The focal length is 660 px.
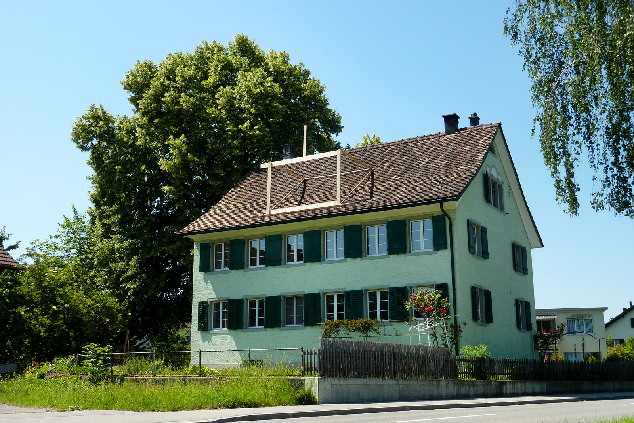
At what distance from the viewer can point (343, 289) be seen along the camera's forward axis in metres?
25.5

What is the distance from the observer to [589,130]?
1872cm

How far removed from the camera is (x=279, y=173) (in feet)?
104

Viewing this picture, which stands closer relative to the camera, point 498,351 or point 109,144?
point 498,351

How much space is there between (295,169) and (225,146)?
3.80 metres

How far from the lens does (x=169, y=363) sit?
21.2 meters

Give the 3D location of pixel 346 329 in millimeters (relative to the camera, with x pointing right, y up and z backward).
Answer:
(1073, -4279, -23969)

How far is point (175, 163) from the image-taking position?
31406 mm

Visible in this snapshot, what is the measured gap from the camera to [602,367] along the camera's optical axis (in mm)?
26656

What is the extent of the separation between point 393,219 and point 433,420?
46.3 ft

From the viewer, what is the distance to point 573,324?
48.1 meters

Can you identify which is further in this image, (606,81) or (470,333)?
(470,333)

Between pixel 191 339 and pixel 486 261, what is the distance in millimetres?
13147

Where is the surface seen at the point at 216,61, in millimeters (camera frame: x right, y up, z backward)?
(-5208, 7796, -34312)

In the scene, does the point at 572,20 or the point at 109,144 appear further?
the point at 109,144

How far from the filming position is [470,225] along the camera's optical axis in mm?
25156

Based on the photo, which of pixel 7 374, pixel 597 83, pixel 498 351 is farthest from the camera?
pixel 498 351

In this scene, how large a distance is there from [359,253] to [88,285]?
516 inches

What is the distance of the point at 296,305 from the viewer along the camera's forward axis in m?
27.0

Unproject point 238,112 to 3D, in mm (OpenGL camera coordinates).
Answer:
(-3877, 4888, -32656)

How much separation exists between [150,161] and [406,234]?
1493 cm

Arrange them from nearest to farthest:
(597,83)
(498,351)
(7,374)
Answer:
(597,83)
(7,374)
(498,351)

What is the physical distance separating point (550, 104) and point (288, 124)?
17.6m
